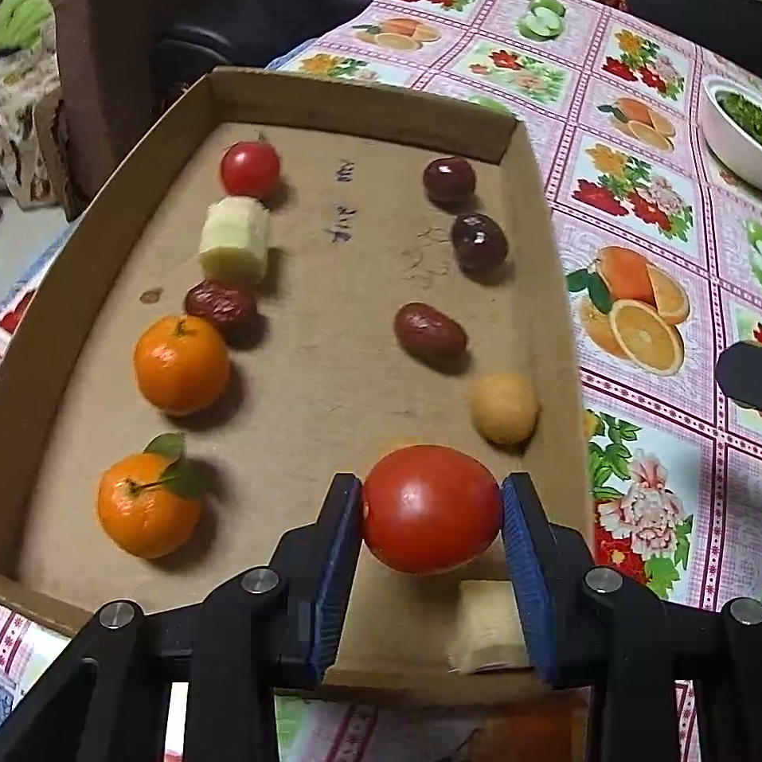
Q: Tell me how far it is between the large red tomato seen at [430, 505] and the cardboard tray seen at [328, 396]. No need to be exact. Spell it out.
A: four inches
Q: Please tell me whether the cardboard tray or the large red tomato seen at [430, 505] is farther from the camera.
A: the cardboard tray
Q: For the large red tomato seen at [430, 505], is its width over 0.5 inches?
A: yes
